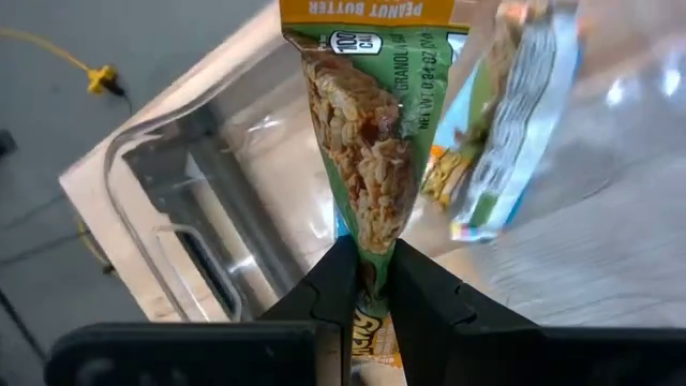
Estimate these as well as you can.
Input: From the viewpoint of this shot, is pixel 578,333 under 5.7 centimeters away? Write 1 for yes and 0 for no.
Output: 1
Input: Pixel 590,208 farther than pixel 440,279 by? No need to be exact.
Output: 14 centimeters.
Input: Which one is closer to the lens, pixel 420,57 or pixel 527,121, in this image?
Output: Pixel 420,57.
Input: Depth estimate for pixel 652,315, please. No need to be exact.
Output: 22 centimeters.
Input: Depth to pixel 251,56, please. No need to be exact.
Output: 18 centimeters.
